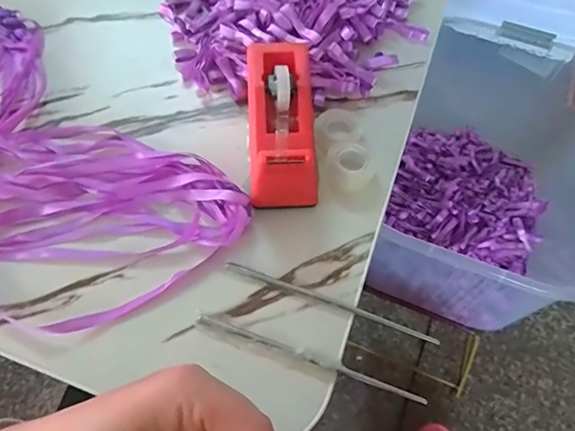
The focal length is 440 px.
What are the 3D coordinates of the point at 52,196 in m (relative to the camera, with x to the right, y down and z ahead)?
(-0.215, -0.018, 0.407)

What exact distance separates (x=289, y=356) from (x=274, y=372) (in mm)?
17

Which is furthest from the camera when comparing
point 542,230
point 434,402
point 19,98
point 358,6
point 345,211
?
point 434,402

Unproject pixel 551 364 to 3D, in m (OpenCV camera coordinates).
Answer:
(0.642, 0.363, 1.083)

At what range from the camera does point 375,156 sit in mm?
450

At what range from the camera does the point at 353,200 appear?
1.393 feet

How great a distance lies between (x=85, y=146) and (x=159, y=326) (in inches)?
7.86

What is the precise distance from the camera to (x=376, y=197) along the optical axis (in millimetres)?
424

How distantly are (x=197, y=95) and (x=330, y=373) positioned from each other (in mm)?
319

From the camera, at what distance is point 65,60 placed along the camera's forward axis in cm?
50.8

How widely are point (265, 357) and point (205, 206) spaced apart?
0.476 feet

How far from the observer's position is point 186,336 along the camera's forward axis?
1.161 ft

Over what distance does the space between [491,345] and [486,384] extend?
3.78 inches

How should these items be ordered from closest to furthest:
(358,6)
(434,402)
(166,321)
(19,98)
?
1. (166,321)
2. (19,98)
3. (358,6)
4. (434,402)

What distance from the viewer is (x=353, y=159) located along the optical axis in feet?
1.401

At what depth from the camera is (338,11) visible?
19.70 inches

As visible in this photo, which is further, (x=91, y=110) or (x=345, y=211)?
(x=91, y=110)

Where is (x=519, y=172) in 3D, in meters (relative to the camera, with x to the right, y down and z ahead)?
(0.476, -0.088, 0.911)

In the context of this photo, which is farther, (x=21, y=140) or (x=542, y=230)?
(x=542, y=230)

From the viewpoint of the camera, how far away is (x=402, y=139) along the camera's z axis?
0.464m

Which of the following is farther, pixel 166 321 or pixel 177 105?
pixel 177 105

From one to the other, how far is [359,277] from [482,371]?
2.809 ft

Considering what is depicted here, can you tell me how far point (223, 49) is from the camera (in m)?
0.481
